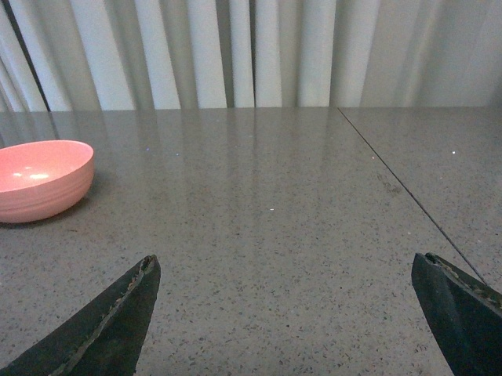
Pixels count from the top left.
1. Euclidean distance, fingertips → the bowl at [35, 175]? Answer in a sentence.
The gap between the jaw tips and the bowl at [35, 175] is about 15.9 inches.
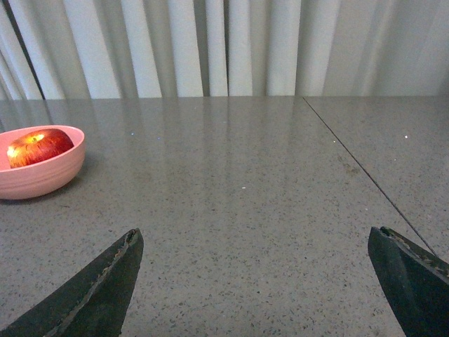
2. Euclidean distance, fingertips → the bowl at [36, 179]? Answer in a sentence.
The gap between the jaw tips and the bowl at [36, 179] is about 11.5 inches.
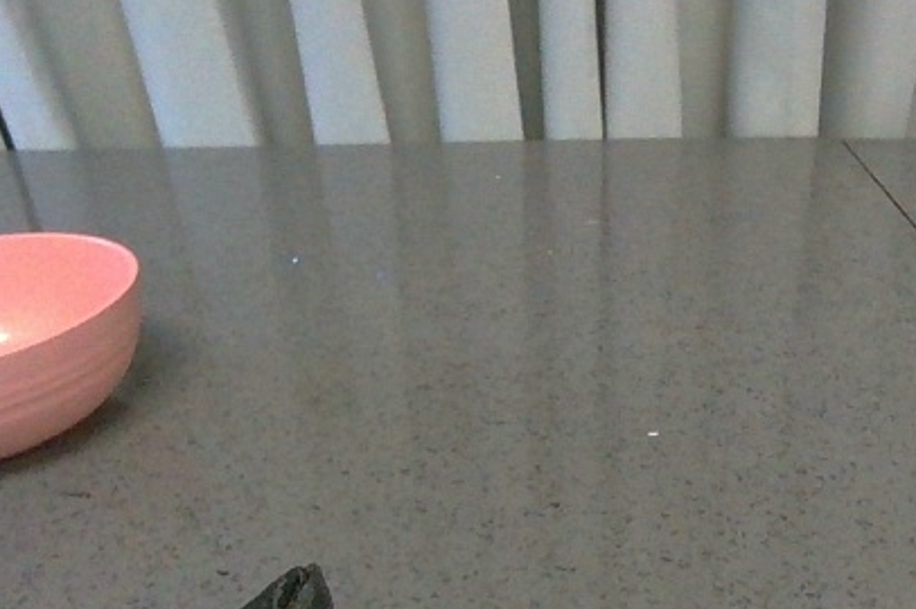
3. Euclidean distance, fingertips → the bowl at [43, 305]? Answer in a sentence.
The gap between the jaw tips and the bowl at [43, 305] is about 15.3 inches.
